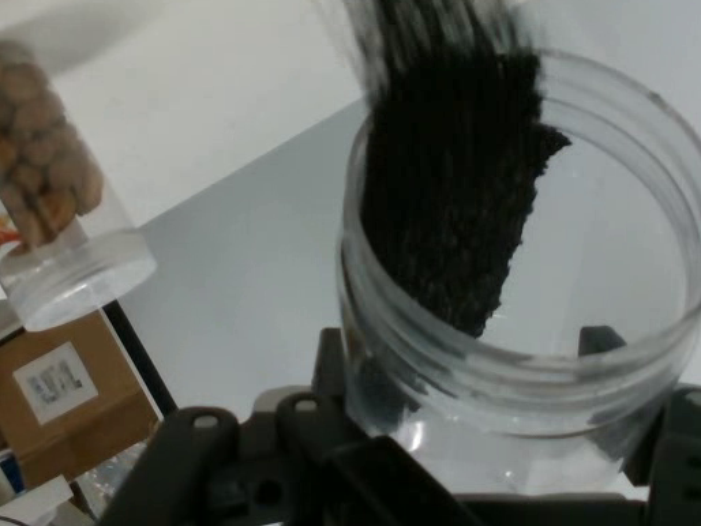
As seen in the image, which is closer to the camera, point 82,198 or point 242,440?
point 242,440

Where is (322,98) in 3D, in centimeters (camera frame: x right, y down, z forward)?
(-2.5, -14.5, 72.4)

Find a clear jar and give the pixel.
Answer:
(548, 280)

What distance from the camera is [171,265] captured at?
1.07 meters

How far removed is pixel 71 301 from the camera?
14.48 inches

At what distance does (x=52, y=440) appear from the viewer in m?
1.29

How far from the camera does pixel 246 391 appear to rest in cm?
107.5

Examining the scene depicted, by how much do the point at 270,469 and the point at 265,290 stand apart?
927 millimetres

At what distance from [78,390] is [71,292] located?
1001mm

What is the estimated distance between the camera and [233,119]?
25.42 inches

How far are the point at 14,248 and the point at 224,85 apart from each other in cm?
25.0

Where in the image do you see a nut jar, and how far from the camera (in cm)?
(32, 198), 36.2 cm

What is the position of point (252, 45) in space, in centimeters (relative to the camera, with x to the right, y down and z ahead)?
(-6.3, -14.1, 53.4)

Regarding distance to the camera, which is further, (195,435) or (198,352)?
(198,352)

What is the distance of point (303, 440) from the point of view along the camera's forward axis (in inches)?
5.15

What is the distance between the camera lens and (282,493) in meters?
0.14

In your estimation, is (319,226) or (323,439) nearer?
(323,439)

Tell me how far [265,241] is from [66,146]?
26.47 inches

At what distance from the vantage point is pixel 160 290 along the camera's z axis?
3.548 feet
